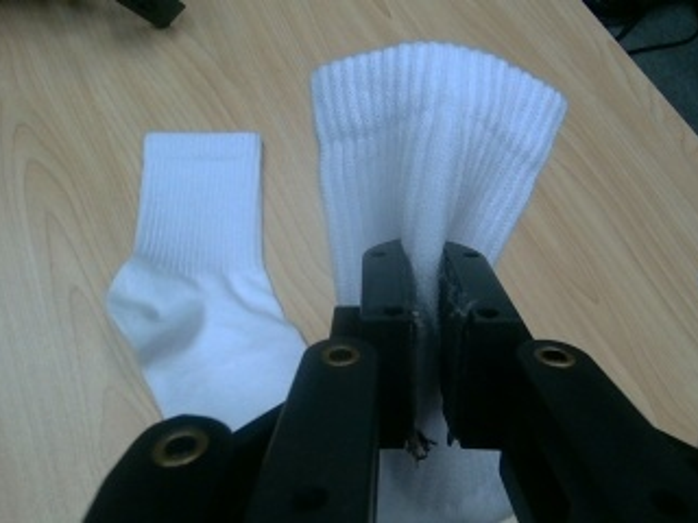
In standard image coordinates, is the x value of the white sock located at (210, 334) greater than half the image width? No
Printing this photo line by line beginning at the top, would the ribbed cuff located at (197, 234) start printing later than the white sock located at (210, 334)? No
